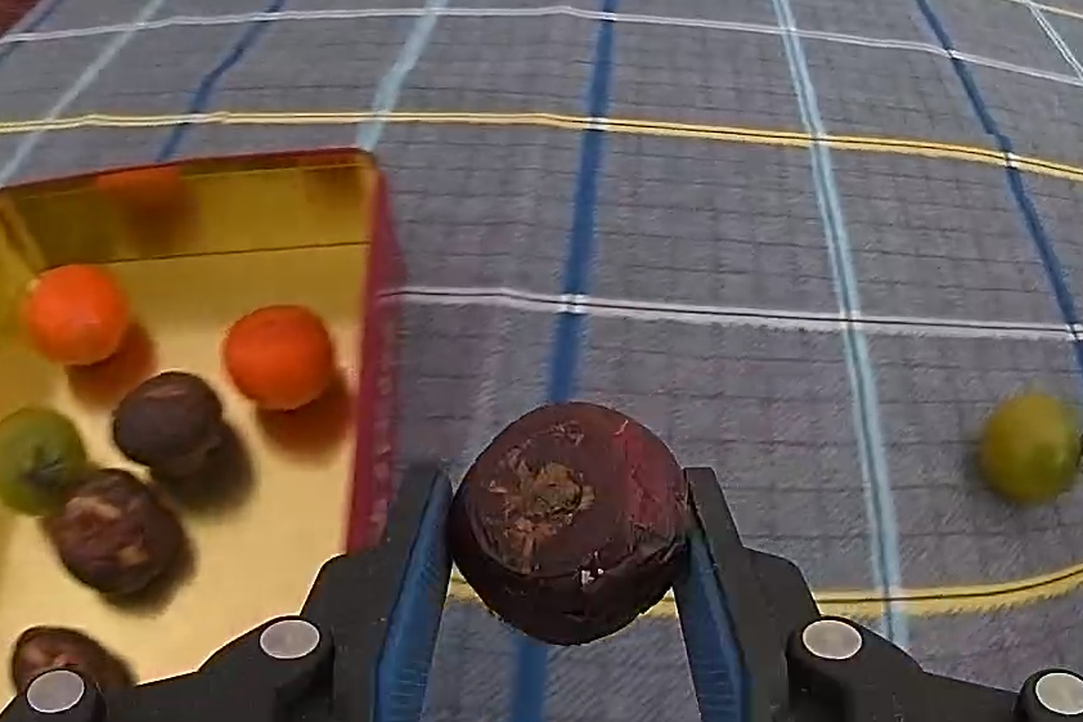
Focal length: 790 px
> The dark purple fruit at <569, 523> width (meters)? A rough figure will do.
0.03
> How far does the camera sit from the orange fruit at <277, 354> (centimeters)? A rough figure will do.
24
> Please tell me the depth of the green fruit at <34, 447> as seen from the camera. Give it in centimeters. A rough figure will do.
20
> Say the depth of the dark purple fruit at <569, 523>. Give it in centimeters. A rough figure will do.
10
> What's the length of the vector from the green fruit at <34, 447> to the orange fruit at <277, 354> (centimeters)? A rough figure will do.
9
